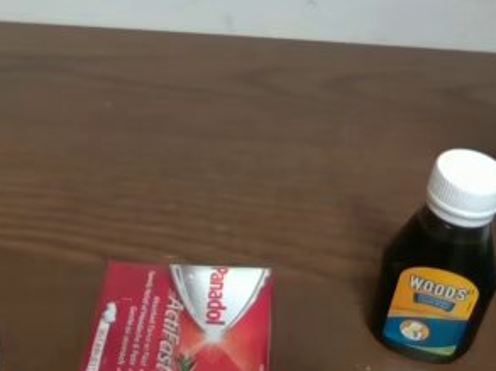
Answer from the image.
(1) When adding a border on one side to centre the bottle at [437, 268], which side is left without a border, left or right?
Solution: Left
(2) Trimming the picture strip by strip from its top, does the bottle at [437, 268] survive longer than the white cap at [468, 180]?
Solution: Yes
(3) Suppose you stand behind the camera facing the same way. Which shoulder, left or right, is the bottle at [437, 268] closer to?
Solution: Right
